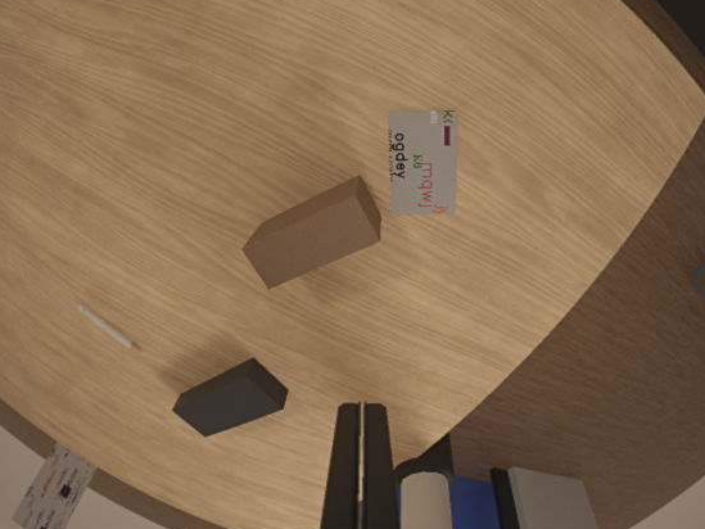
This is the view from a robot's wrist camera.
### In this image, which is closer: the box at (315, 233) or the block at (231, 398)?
box

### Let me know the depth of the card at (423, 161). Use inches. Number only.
11.4

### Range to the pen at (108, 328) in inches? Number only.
15.9

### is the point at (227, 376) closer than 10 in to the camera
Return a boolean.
false

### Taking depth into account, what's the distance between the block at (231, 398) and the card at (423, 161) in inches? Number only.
12.8

